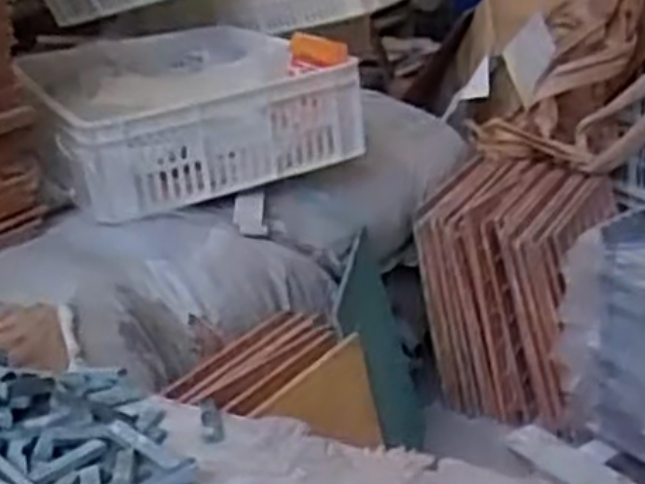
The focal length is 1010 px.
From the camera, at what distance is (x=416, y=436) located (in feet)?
5.01

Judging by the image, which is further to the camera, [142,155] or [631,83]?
[631,83]

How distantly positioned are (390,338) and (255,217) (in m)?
0.33

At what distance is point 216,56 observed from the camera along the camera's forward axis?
1769mm

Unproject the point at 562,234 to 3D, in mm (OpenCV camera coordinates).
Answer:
(349, -11, 1462)

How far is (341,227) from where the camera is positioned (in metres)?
1.43

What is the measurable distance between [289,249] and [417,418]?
38.2 centimetres

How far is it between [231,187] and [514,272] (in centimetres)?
43.8

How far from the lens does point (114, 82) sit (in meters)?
1.69

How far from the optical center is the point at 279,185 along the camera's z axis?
1384 millimetres

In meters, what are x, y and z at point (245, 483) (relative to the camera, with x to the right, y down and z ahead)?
(-0.051, 0.160, 0.672)

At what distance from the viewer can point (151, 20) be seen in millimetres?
1724

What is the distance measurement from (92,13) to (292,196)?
64.4cm

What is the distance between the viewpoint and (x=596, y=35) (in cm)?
167.3

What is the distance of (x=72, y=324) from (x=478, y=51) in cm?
137.1

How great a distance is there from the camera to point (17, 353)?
1.00m

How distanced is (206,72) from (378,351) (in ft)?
1.92

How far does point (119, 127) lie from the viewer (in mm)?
1224

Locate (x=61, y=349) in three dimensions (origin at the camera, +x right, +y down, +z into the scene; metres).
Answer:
(-0.264, 0.109, 1.023)

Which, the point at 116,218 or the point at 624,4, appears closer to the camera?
the point at 116,218

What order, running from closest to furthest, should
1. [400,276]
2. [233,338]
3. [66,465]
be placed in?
[66,465]
[233,338]
[400,276]

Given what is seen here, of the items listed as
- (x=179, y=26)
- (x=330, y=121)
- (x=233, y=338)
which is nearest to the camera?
(x=233, y=338)

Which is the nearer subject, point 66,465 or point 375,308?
point 66,465
